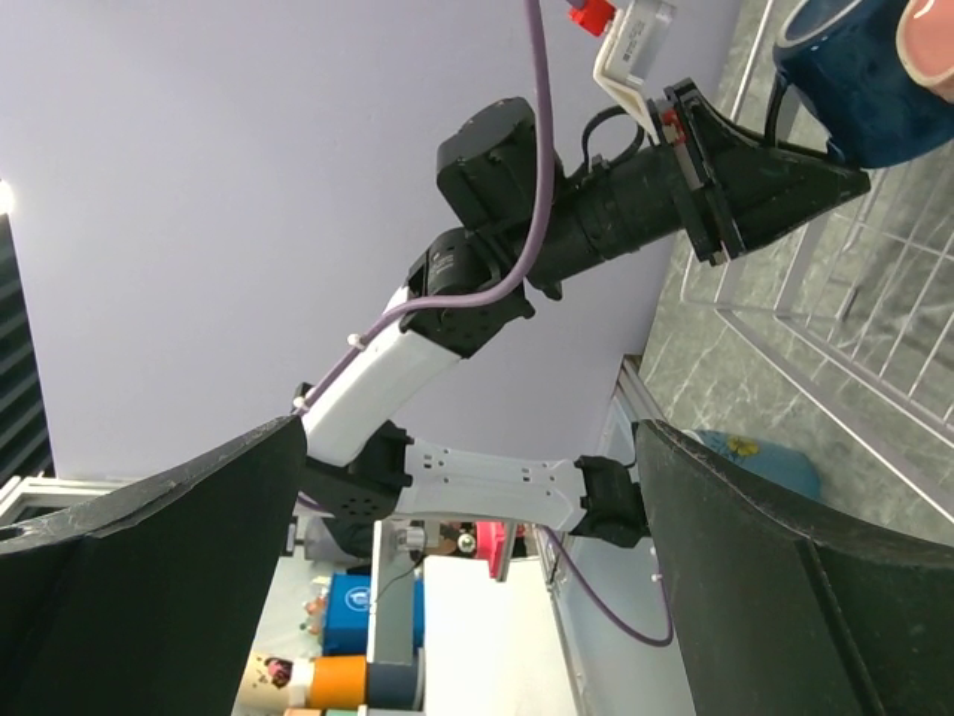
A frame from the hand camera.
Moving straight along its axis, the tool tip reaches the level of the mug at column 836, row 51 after 220 mm.
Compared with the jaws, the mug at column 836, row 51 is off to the right.
